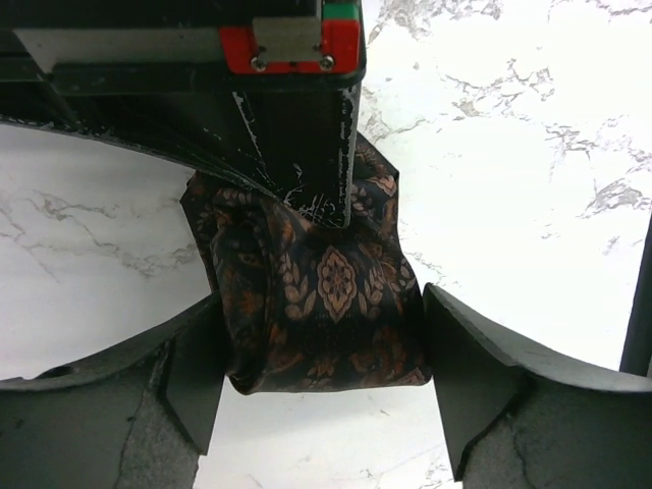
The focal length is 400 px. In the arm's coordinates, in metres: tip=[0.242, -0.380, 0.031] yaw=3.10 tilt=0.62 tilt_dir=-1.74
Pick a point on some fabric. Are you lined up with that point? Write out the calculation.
Fabric: pixel (322, 303)
Spot straight below the gripper: (327, 296)
Offset right in the image ≈ -0.003 m
Offset up in the image ≈ 0.011 m
Image right, in the arm's axes = (cos(yaw), sin(yaw)) = (cos(3.10), sin(3.10)) = (-0.999, 0.042)
Image up, in the arm's axes = (-sin(yaw), cos(yaw)) = (-0.042, -0.999)
Move = offset right × image right + offset up × image up = -0.003 × (-0.999, 0.042) + 0.011 × (-0.042, -0.999) = (0.003, -0.011) m
Target = tip + move = (0.242, -0.380) + (0.003, -0.011) = (0.245, -0.391) m
Length of the move = √(0.003² + (-0.011)²) = 0.011 m
Lined up (within 0.02 m)? 0.011 < 0.02, so yes
